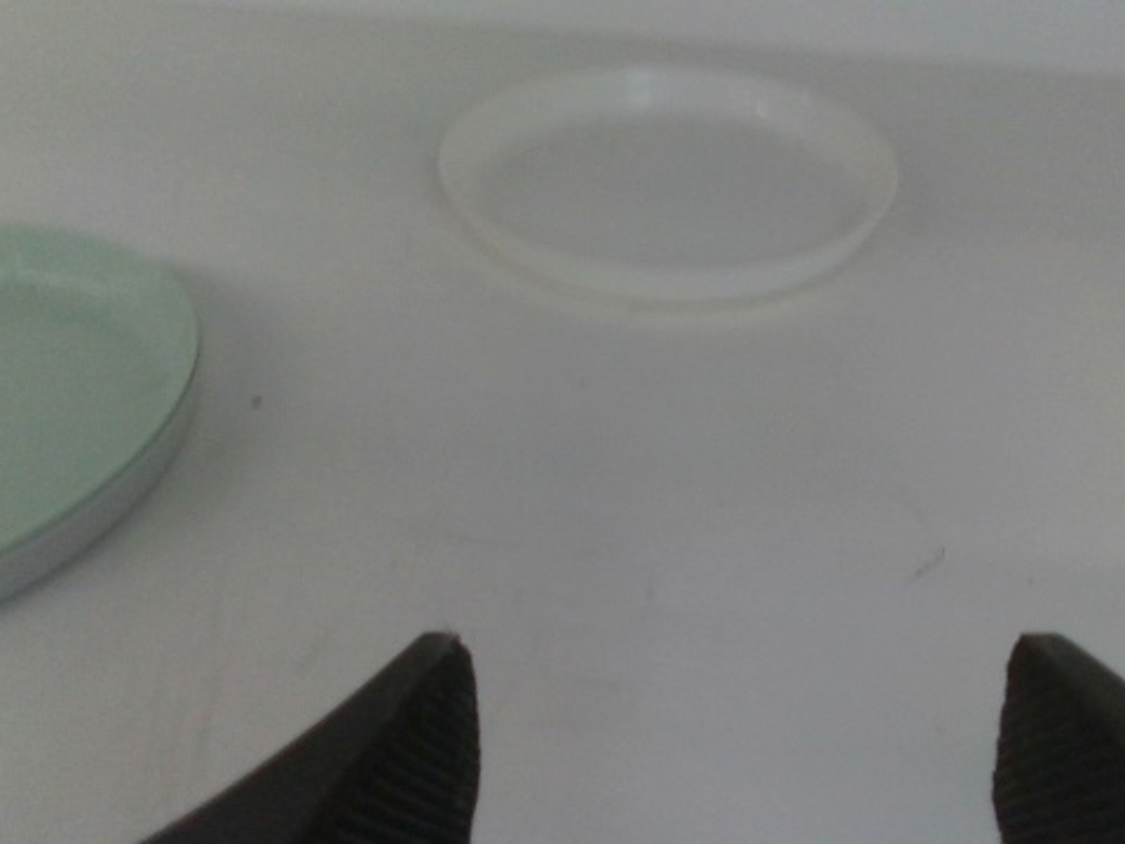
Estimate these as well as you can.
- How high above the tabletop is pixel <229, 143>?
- 0 mm
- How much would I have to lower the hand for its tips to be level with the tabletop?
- 126 mm
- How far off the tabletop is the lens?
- 228 mm
